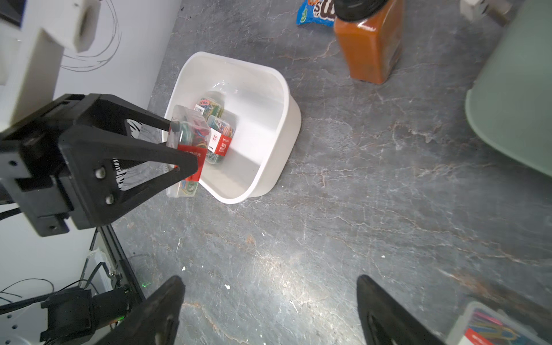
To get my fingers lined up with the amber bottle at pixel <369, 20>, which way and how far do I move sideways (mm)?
74 mm right

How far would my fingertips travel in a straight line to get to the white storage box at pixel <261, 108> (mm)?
about 257 mm

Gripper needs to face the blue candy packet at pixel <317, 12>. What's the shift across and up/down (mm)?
60 mm right and 150 mm up

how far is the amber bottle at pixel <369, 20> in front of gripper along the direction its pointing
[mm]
about 119 mm

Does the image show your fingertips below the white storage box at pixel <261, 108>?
yes

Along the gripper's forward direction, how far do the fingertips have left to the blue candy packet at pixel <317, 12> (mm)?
about 256 mm

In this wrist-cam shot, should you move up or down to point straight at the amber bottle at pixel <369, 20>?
up

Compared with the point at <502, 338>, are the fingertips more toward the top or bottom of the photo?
top

